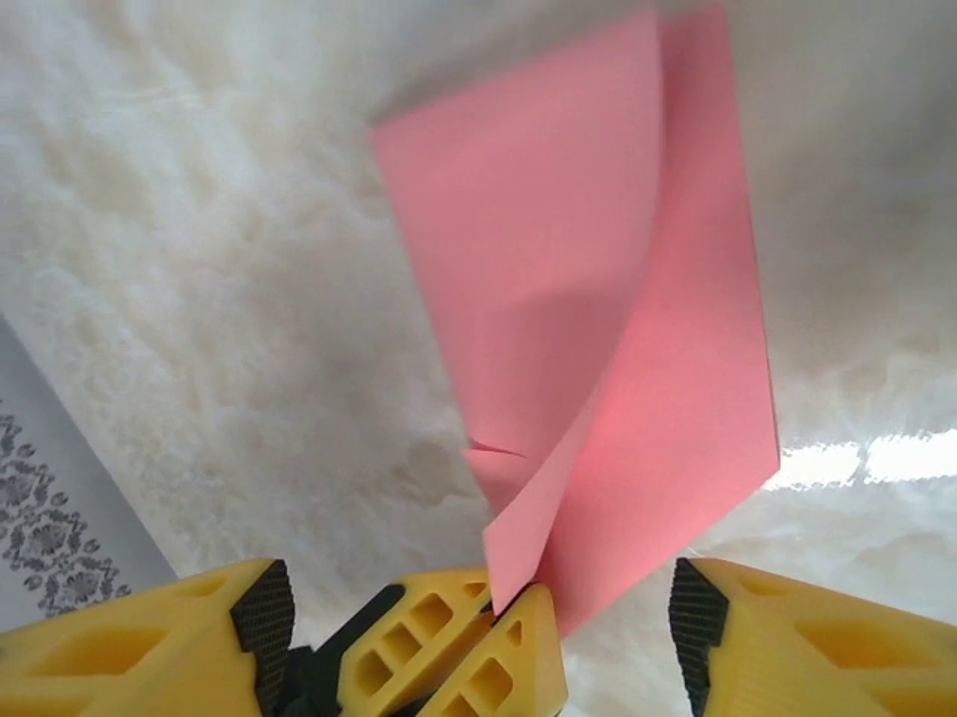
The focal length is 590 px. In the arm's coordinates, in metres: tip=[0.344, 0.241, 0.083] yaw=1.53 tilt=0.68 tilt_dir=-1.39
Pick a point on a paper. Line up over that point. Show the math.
Paper: at (570, 193)
Spot straight below the gripper: (672, 375)
Offset right in the picture ~ -0.032 m
Offset up in the picture ~ 0.038 m
Picture right, in the arm's axes = (cos(yaw), sin(yaw)) = (cos(1.53), sin(1.53)) = (0.041, 0.999)
Picture up, in the arm's axes = (-sin(yaw), cos(yaw)) = (-0.999, 0.041)
Move = offset right * picture right + offset up * picture up = -0.032 * (0.041, 0.999) + 0.038 * (-0.999, 0.041) = (-0.039, -0.030) m
Target = tip + move = (0.344, 0.241) + (-0.039, -0.030) = (0.305, 0.211) m
Length of the move = sqrt((-0.039)**2 + (-0.030)**2) = 0.049 m
Lined up already (within 0.02 m)? 0.049 >= 0.02, so no
